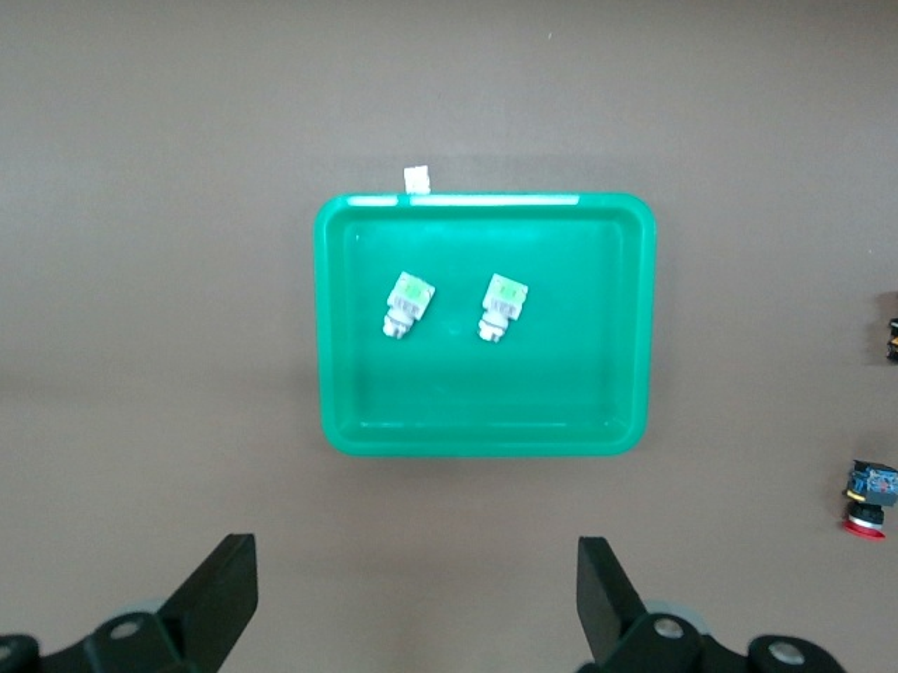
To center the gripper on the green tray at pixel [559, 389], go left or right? right
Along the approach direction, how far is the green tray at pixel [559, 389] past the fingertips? 42.2 centimetres
